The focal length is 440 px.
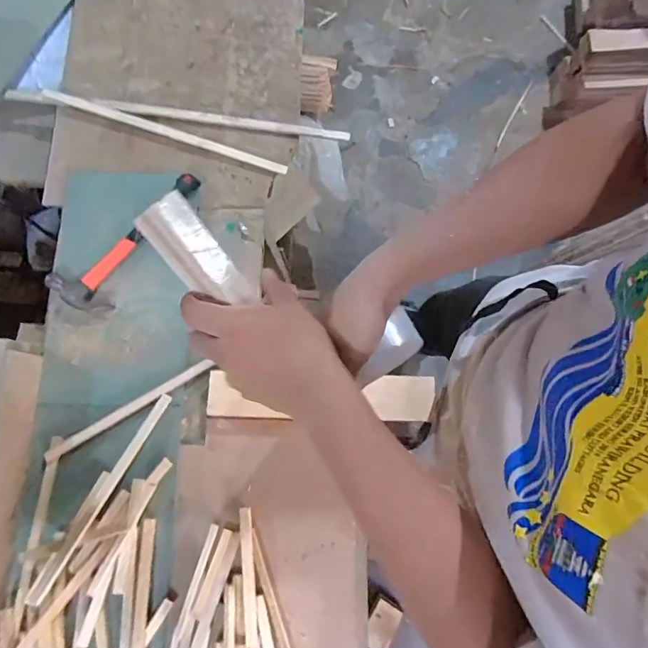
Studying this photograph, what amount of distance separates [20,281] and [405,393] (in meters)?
1.156

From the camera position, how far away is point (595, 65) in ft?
4.567

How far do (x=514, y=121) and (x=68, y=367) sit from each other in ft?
5.248

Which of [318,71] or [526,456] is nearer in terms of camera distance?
[526,456]

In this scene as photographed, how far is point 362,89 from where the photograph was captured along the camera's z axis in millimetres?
1661

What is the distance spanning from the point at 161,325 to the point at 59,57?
0.565m

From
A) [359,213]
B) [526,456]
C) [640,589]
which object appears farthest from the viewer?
[359,213]

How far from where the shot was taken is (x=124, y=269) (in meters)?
0.667

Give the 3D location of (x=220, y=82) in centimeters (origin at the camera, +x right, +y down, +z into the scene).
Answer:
(-18.2, -42.3, 76.8)

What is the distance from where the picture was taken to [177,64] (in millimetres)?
781

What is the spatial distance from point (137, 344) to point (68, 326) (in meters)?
0.110

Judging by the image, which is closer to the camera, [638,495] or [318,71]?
[638,495]

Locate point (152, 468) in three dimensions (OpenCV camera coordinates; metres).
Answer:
(-0.238, 0.201, 0.609)

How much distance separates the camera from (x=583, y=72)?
142.0 cm

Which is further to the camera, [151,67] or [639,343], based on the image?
[151,67]

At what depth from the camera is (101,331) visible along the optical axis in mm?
656

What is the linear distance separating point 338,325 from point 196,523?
38.9 cm

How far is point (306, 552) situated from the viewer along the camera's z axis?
583 mm

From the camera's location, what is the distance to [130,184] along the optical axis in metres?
0.678

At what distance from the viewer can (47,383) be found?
2.084 ft

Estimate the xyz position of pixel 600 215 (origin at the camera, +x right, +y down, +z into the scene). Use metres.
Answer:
(0.220, -0.086, 0.347)

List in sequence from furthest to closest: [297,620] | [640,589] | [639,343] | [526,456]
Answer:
[297,620] → [526,456] → [639,343] → [640,589]

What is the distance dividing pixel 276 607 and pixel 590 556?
1.561 feet
